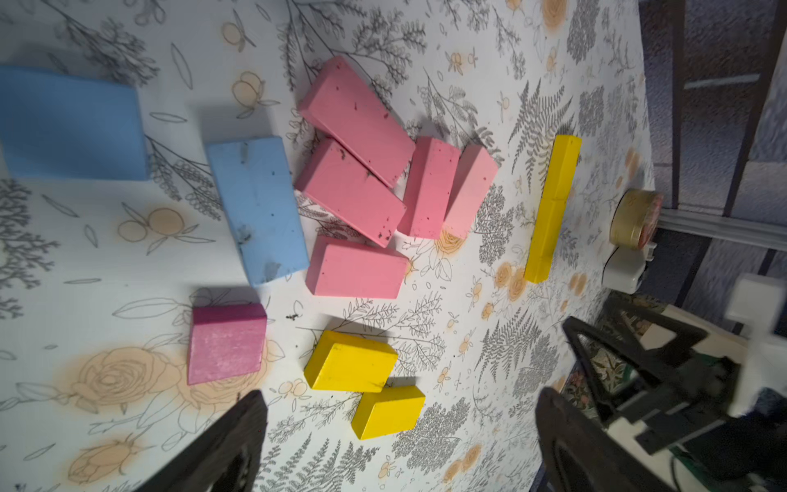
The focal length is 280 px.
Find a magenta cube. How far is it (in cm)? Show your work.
Pixel: (228, 330)
Edges: (224, 306), (228, 377)
Size in the image = √((228 − 224)² + (377 − 306)²) = 71 px
True size ≈ 3.2 cm
Distance from the camera = focal length × true size ÷ size in the image = 280 × 3.2 ÷ 71 = 12.6 cm
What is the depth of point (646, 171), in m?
0.509
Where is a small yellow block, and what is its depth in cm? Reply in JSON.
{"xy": [567, 146], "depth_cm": 27.5}
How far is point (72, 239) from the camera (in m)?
0.100
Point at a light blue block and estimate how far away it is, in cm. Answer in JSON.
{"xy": [69, 120], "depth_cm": 8.3}
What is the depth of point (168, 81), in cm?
10.4
